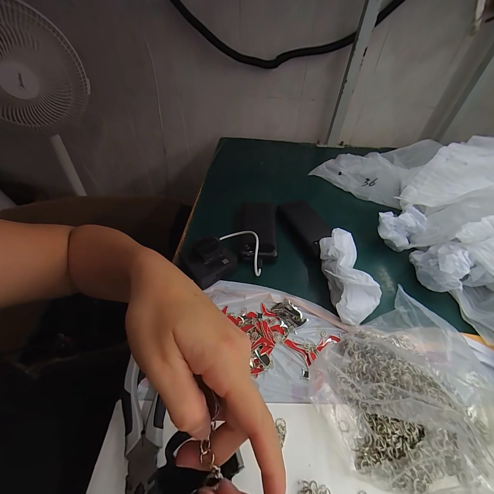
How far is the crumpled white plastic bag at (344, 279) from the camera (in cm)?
37.2
